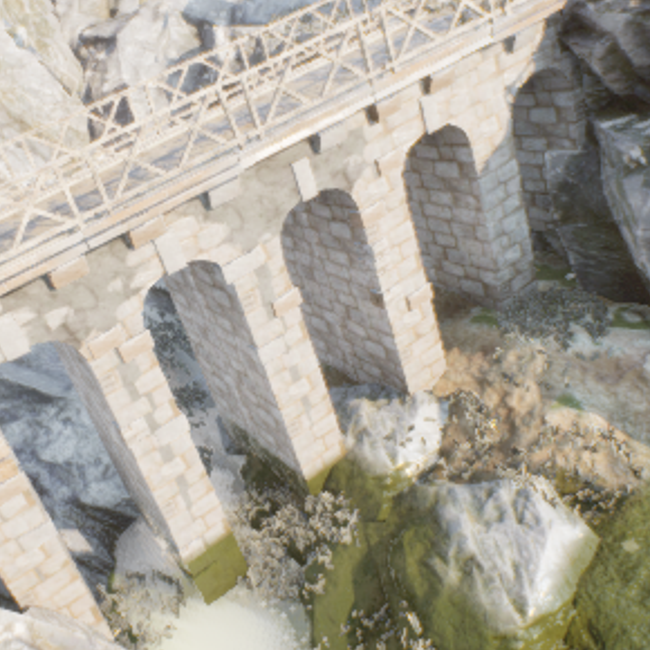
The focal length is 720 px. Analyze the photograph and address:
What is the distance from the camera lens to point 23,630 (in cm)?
1120

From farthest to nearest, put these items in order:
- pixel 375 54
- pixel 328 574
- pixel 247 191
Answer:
pixel 375 54, pixel 328 574, pixel 247 191

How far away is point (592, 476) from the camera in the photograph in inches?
545

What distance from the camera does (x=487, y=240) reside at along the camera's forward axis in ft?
54.7

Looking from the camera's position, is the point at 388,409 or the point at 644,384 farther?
the point at 388,409

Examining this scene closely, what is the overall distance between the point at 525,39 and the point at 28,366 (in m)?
14.8

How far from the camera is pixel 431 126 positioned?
1470 centimetres

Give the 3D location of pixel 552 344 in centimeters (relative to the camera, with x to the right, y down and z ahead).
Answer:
(447, 35, 1603)

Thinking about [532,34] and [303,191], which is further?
[532,34]

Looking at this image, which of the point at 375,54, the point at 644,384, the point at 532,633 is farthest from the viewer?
the point at 375,54

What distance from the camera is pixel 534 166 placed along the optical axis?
1874 centimetres

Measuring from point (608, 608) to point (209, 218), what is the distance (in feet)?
28.3

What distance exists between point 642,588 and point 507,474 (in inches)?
101

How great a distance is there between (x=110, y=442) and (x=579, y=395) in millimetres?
9497

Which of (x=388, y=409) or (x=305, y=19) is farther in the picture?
(x=305, y=19)

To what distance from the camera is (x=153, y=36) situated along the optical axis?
93.2 feet

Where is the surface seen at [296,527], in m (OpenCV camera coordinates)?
(-0.71, 4.21, 15.31)

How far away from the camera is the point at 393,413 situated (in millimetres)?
16285

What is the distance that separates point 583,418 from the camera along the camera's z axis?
48.3 feet

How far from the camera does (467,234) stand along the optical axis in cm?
1708

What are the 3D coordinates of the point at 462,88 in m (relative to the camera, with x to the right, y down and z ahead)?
(2.59, -4.76, 15.00)

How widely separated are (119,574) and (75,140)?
18.1 m

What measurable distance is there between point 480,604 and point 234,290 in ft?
21.3
